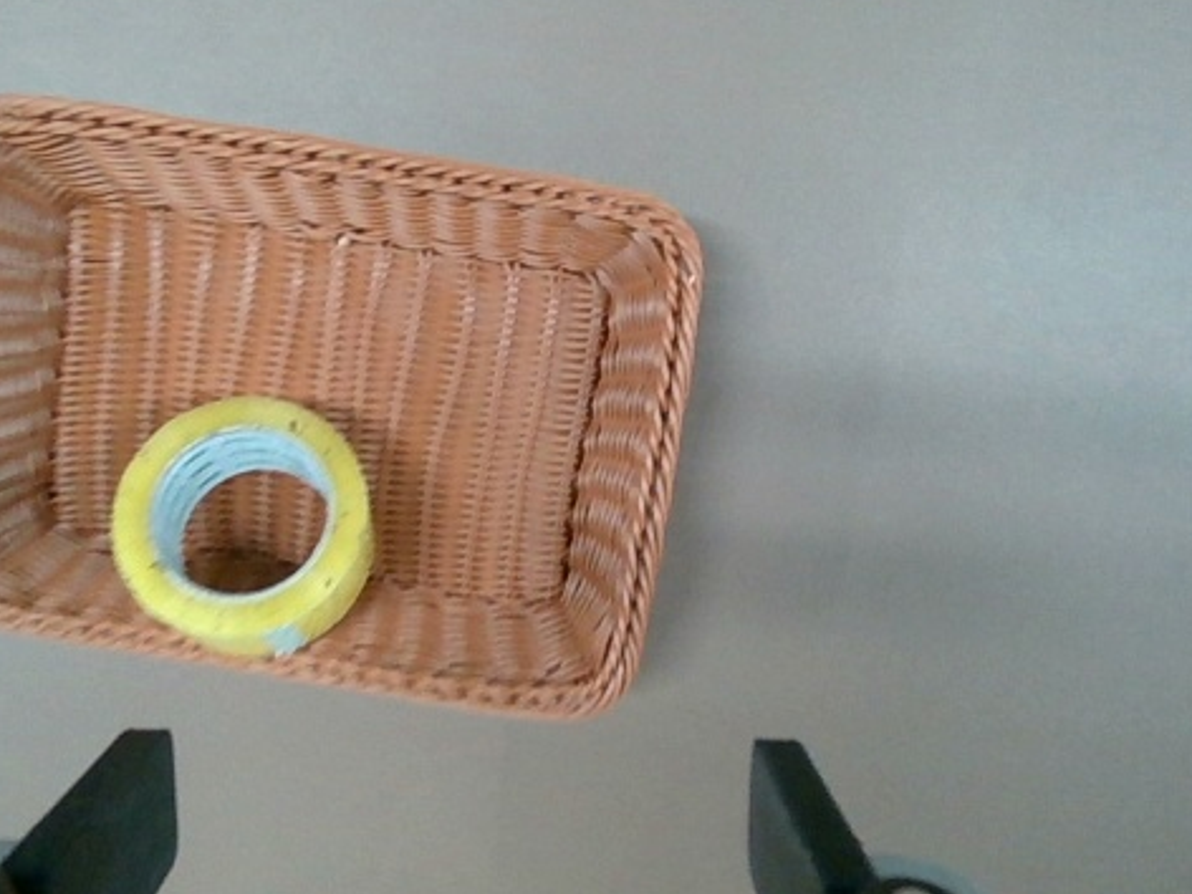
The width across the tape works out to 4.5 inches.
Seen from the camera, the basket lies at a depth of 19.6 inches.
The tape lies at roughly 20.2 inches from the camera.
